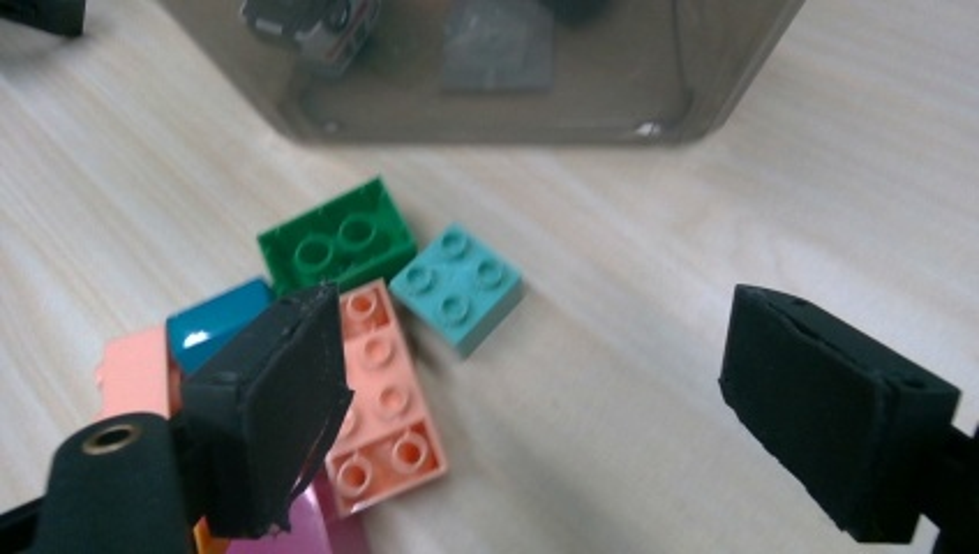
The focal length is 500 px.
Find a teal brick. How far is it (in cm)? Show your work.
Position in the image: (458, 285)
Edge pixels: (423, 252), (497, 322)
Size in pixels = √((497 − 423)² + (322 − 252)²) = 102 px
Actual size ≈ 3.4 cm
Depth = focal length × actual size ÷ size in pixels = 500 × 3.4 ÷ 102 = 16.7 cm
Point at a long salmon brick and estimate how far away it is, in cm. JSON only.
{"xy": [386, 405], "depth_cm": 14.7}
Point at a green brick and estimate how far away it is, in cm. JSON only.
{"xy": [338, 241], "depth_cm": 17.8}
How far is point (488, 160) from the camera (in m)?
0.206
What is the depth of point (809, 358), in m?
0.075
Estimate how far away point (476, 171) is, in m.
0.204
